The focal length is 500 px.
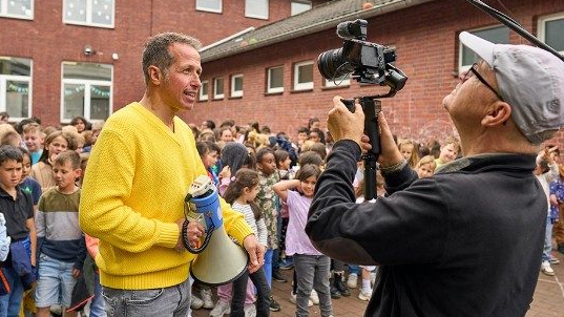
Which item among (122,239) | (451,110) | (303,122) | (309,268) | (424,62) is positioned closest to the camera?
(451,110)

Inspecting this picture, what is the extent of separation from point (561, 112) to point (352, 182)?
2.04 feet

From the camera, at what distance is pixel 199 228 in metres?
2.21

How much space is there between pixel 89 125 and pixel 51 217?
7.20 meters

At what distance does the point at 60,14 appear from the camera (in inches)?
758

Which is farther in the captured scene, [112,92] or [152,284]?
[112,92]

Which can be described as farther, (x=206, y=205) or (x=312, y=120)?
(x=312, y=120)

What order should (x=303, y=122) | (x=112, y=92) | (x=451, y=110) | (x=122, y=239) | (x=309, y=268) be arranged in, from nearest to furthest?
(x=451, y=110), (x=122, y=239), (x=309, y=268), (x=303, y=122), (x=112, y=92)

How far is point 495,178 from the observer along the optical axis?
1.42m

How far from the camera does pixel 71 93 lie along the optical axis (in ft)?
65.1

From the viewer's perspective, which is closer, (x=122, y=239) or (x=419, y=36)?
(x=122, y=239)

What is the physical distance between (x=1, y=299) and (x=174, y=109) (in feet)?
8.26

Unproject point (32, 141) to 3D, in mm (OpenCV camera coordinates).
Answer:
(-3495, -243, 6920)

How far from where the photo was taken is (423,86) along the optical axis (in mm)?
10367

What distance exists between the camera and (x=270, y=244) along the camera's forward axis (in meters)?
5.57

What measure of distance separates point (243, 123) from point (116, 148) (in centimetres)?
1536

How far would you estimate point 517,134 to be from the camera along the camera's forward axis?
1495mm

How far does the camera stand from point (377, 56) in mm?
1718

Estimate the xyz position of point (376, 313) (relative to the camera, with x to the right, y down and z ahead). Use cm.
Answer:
(29, 48, 159)

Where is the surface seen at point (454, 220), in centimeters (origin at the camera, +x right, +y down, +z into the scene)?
(45, 16, 133)

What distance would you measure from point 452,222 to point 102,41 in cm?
2091

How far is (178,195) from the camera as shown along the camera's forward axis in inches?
91.1

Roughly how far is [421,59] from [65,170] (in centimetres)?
816
